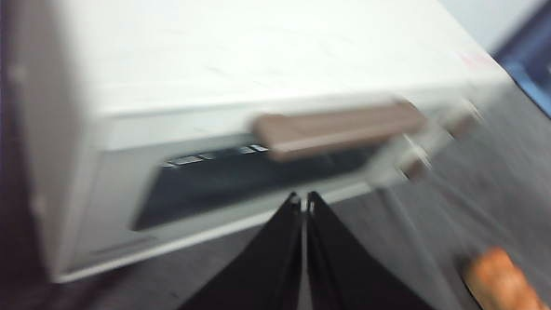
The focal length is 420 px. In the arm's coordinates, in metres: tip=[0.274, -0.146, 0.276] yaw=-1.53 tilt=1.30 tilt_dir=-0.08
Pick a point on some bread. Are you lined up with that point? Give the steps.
Bread: pixel (504, 286)
Where the gripper would land, going straight down: (256, 283)
Error right in the image ≈ 0.322 m
Error up in the image ≈ 0.160 m
Image right, in the arm's axes = (cos(yaw), sin(yaw)) = (cos(-1.53), sin(-1.53)) = (0.041, -0.999)
Image up, in the arm's axes = (-sin(yaw), cos(yaw)) = (0.999, 0.041)
Move = error right * image right + error up * image up = 0.322 * (0.041, -0.999) + 0.160 * (0.999, 0.041) = (0.173, -0.315) m
Target = tip + move = (0.274, -0.146) + (0.173, -0.315) = (0.447, -0.461) m
Length of the move = sqrt(0.173^2 + (-0.315)^2) = 0.359 m
Lined up (within 0.02 m)? 0.359 >= 0.02, so no
